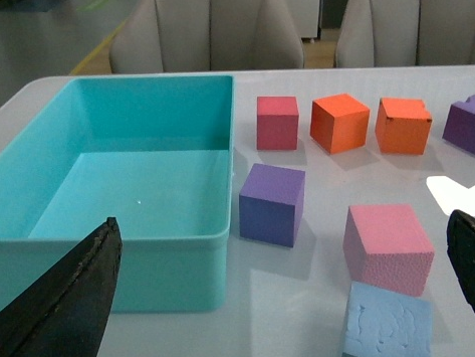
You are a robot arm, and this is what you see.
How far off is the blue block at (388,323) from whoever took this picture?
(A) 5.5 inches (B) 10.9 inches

(B)

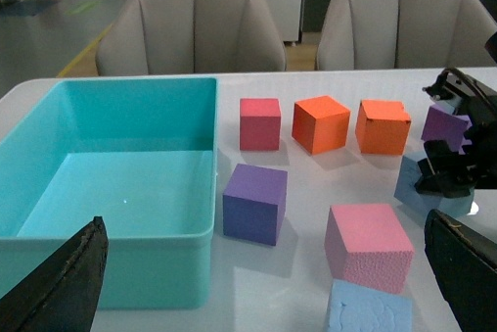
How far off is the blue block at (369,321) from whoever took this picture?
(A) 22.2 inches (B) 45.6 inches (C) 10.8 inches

(C)

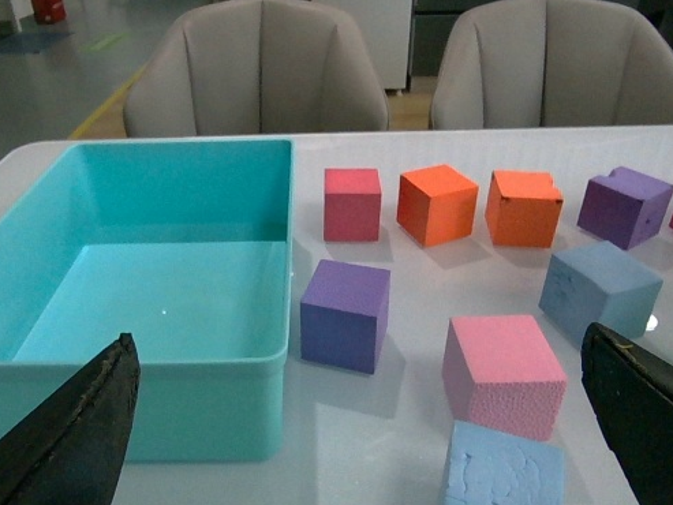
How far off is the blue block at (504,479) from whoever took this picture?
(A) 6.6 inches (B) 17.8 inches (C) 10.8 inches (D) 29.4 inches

(C)

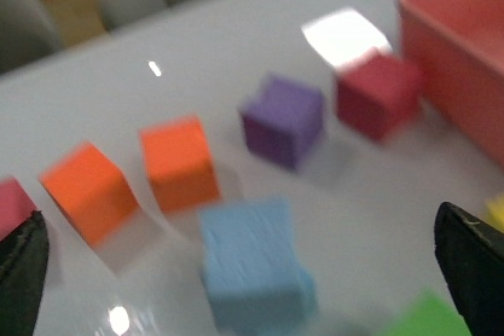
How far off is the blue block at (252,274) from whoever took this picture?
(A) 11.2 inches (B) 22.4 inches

(A)

